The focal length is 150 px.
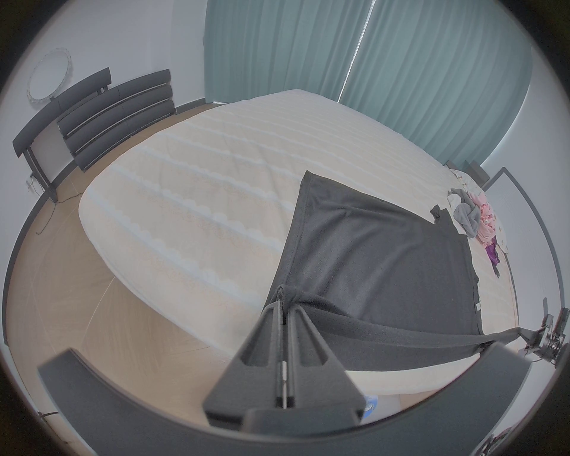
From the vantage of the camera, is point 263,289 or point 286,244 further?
point 286,244

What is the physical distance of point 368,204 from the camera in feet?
0.946

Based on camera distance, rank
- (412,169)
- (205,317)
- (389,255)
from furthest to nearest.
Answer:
(412,169)
(389,255)
(205,317)

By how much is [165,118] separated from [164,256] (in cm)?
196.3

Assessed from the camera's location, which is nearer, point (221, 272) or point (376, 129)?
point (221, 272)

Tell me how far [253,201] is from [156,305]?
20.5 centimetres

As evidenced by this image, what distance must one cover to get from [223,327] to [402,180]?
22.99 inches

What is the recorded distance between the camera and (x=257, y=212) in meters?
0.233

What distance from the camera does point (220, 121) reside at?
39.1 centimetres

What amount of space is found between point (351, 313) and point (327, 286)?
4.9cm

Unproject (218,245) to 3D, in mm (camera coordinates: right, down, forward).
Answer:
(-87, 22, 193)

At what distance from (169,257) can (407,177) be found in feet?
2.223

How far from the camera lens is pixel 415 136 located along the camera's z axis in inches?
41.56

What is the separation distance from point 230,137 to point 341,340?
1.502 feet

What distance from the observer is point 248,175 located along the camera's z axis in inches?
10.86

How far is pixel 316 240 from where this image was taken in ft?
0.724

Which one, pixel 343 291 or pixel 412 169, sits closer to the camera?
pixel 343 291

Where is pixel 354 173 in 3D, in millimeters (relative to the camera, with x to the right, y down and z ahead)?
(174, -136, 353)

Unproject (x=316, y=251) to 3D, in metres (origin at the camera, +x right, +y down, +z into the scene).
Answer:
(0.043, 0.033, 0.213)

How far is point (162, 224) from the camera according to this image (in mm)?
187

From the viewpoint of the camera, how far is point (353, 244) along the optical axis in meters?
0.228

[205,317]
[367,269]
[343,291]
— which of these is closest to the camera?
[205,317]

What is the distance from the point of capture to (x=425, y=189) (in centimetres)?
43.5
